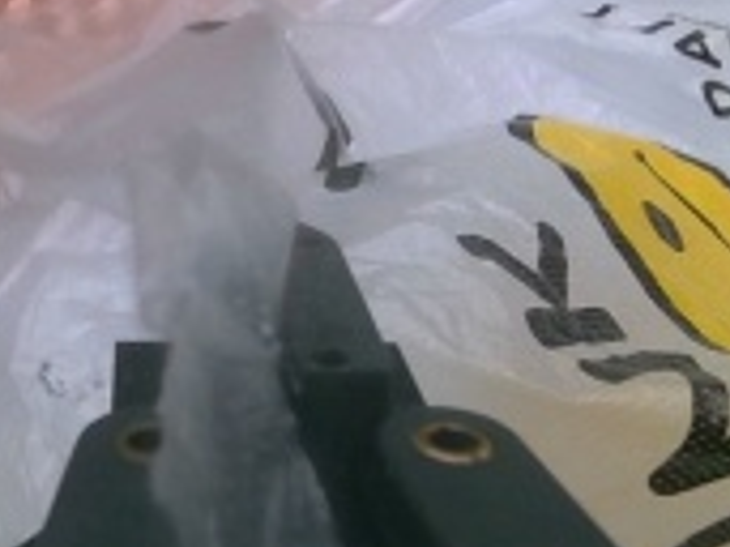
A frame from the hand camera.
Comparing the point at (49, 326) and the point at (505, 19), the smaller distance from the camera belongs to the point at (49, 326).
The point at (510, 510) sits 2.6in from the camera.
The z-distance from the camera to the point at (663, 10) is 11.5in.
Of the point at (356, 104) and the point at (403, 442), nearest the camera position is the point at (403, 442).
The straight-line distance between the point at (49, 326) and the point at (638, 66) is 7.2in.
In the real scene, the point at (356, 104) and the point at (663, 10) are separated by 3.6in, point to point.
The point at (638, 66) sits 11.2in from the camera.
